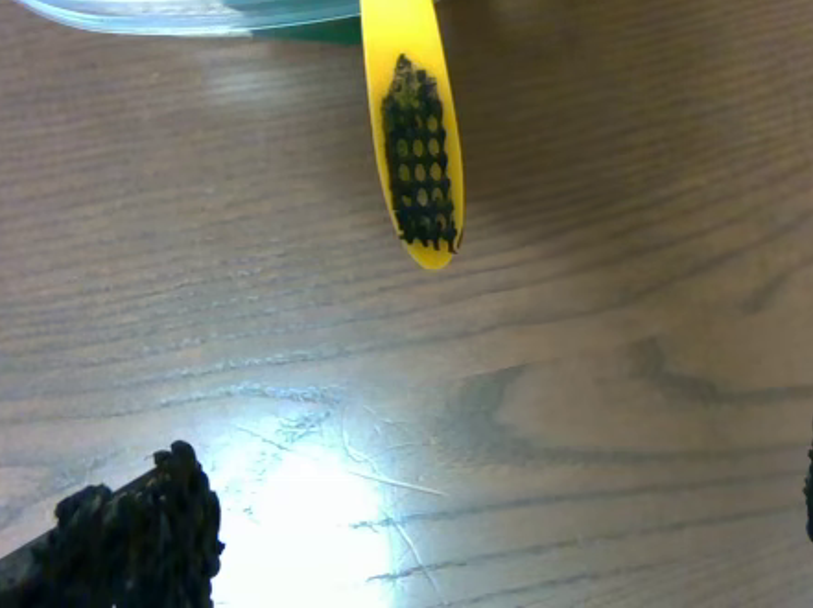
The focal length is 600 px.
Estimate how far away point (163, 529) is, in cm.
8.2
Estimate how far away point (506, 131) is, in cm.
24.1
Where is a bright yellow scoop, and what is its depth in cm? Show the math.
Position in the image: (412, 102)
Edges: (370, 110), (450, 95)
Size in pixels = √((450 - 370)² + (110 - 95)²) = 81 px
Actual size ≈ 2.1 cm
Depth = focal length × actual size / size in pixels = 600 × 2.1 / 81 = 15.6 cm
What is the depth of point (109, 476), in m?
0.221
